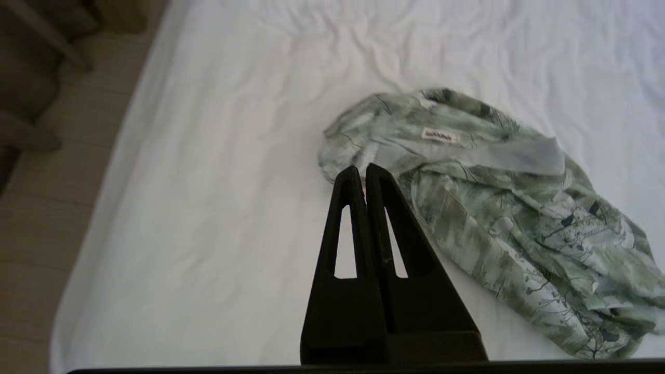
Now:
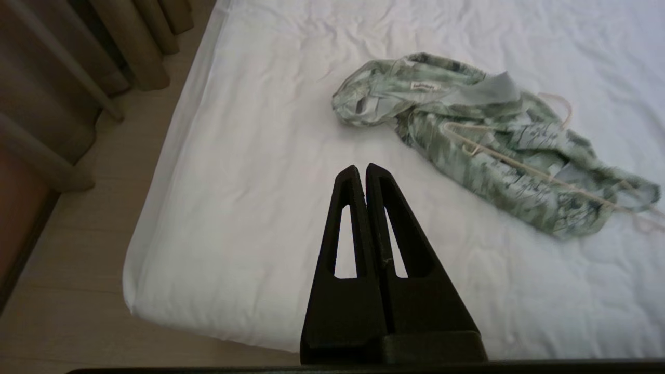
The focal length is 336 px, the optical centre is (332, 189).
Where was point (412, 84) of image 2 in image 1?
[424, 131]
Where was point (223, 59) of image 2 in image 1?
[187, 59]
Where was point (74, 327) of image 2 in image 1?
[36, 306]
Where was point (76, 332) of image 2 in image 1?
[38, 311]
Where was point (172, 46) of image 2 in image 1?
out of view
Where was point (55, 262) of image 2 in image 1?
[15, 233]
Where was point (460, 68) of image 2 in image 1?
[489, 115]
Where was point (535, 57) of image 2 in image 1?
[587, 99]
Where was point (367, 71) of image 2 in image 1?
[368, 114]
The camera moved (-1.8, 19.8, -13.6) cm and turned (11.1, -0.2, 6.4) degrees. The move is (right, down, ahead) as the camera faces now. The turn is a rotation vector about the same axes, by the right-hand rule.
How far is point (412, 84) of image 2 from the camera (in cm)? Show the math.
In image 1: (424, 131)
Lens distortion: small
With the camera's turn undone = (424, 131) rotated by (-11.1, 0.2, -6.4) degrees = (420, 187)
Disparity in y = 187 - 84 = 103 px
Pixels from centre = 187 - 189 = -2 px
Depth = (focal length * move down - pixels from centre * move ahead) / disparity = (336 * 19.8 - (-2) * (-13.6)) / 103 = (6652.8 - 27.2) / 103 = 6625.6 / 103 = 64.3 cm
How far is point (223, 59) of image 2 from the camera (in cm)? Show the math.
In image 1: (187, 59)
Lens distortion: small
With the camera's turn undone = (187, 59) rotated by (-11.1, 0.2, -6.4) degrees = (186, 145)
Disparity in y = 145 - 59 = 86 px
Pixels from centre = 145 - 189 = -44 px
Depth = (focal length * move down - pixels from centre * move ahead) / disparity = (336 * 19.8 - (-44) * (-13.6)) / 86 = (6652.8 - 598.4) / 86 = 6054.4 / 86 = 70.4 cm
